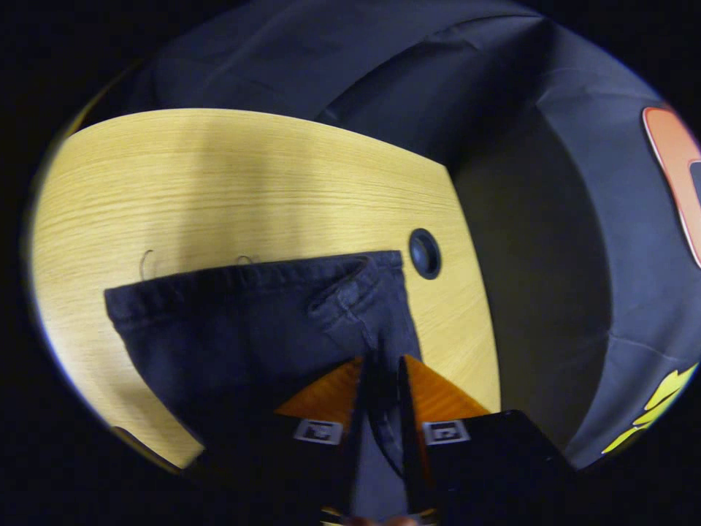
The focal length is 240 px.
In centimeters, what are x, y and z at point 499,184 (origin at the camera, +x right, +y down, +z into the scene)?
(19.6, -12.4, 25.2)

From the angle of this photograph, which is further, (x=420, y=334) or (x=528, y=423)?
(x=420, y=334)

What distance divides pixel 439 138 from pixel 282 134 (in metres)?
0.290

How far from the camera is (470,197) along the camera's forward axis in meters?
0.301

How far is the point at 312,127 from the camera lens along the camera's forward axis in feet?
0.588

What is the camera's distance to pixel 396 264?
18.8 cm

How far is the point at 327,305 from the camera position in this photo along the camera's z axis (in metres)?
0.130

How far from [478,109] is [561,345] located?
1.358ft

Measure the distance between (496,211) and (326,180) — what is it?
0.771ft

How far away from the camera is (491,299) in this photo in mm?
296

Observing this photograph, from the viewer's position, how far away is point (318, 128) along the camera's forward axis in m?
0.184

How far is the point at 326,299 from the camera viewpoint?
0.131 meters

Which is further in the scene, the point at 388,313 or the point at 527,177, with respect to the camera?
the point at 527,177

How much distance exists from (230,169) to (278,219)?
5.1 cm

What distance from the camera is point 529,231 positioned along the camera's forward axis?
0.747 ft

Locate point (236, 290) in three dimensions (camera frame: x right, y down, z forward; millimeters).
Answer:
(-55, 14, 103)

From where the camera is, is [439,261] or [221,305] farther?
[439,261]
